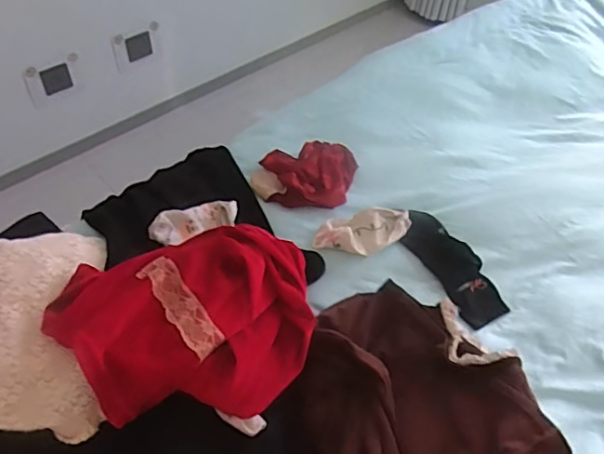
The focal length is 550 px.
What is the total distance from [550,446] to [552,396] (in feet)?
0.86

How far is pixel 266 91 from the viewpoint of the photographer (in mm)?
2025

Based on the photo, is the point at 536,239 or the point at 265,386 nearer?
the point at 265,386

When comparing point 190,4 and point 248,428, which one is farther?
point 190,4

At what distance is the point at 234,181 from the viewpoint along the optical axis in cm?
95.0

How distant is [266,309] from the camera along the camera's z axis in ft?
2.40

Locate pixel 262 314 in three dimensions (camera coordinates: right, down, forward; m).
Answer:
(-0.052, 0.116, 0.723)

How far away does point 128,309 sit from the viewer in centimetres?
67.2

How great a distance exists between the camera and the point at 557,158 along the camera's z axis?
1.01 m

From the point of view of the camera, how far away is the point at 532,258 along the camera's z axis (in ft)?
2.90

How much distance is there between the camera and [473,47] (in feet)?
3.88

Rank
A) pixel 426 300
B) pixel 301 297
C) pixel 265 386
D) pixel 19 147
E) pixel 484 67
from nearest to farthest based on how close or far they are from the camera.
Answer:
1. pixel 265 386
2. pixel 301 297
3. pixel 426 300
4. pixel 484 67
5. pixel 19 147

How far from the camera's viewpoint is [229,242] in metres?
0.73

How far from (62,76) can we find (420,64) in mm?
1078

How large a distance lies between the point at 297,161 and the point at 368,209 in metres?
0.15

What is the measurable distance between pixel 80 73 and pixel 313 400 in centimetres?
136.9

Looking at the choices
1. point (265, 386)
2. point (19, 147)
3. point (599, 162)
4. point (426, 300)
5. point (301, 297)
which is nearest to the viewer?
point (265, 386)

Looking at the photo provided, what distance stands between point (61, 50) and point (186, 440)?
1.29 m

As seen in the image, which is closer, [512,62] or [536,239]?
[536,239]

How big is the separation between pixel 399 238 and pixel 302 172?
19.5cm

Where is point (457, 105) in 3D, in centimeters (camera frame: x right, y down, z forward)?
(30.6, -23.9, 108.1)

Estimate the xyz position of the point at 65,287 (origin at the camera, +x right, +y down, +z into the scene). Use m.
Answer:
(-0.308, 0.079, 0.715)

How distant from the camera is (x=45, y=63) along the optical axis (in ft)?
5.08
